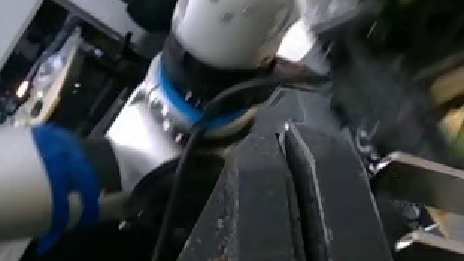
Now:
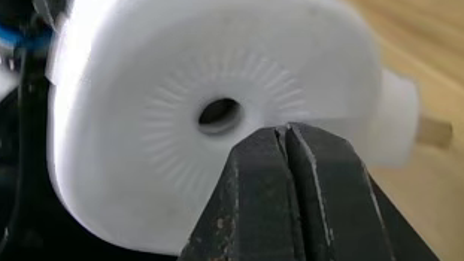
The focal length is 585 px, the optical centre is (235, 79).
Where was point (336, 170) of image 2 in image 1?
on the gripper
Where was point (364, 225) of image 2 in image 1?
on the gripper
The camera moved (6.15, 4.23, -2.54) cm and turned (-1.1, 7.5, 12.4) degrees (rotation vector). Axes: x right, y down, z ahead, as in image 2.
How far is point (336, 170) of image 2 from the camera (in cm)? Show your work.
In image 1: it moves with the camera, so can't triangulate
Depth by eye ≈ 7.5 cm
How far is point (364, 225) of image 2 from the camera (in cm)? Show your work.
In image 1: it moves with the camera, so can't triangulate
Depth by eye ≈ 6.7 cm
